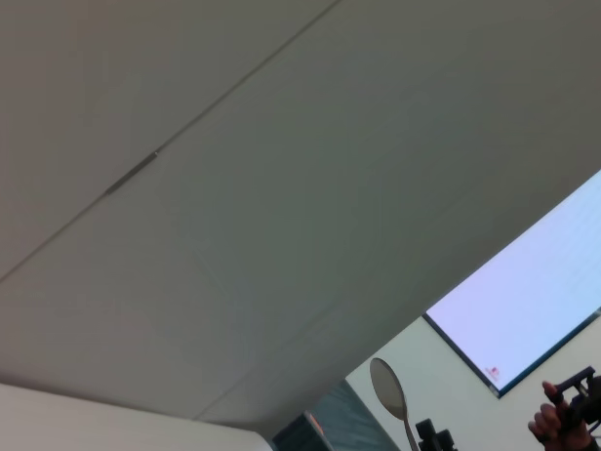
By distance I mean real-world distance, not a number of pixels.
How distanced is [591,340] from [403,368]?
3.528 feet

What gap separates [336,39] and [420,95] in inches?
5.07

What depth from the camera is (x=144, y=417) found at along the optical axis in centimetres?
64.5

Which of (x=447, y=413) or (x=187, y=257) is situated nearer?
(x=187, y=257)

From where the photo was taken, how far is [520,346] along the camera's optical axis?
331.0cm

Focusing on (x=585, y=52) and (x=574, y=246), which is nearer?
(x=585, y=52)

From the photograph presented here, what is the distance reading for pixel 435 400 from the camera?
11.676ft

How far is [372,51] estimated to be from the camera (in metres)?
0.448

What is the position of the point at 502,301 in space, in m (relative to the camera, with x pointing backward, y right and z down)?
(-3.408, 1.144, 0.428)

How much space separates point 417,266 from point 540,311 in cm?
275.7

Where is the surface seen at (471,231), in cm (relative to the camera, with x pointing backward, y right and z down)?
(-82.7, 23.6, 0.9)

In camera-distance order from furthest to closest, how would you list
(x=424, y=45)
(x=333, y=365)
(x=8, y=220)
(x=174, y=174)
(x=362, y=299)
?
(x=333, y=365) → (x=362, y=299) → (x=424, y=45) → (x=174, y=174) → (x=8, y=220)

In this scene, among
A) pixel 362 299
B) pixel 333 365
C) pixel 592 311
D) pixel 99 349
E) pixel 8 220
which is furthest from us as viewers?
pixel 592 311

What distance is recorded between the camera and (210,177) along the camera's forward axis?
0.450 m

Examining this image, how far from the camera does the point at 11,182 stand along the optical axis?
355 millimetres

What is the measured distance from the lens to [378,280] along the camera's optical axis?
0.771 m

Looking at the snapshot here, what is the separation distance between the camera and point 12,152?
34.0 centimetres

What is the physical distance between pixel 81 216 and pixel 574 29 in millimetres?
492

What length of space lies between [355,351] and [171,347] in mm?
392

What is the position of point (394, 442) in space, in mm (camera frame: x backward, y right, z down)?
(-3730, 583, 1349)

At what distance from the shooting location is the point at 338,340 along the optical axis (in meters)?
0.843

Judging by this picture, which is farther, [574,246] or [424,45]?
[574,246]

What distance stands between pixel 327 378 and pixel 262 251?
0.431m
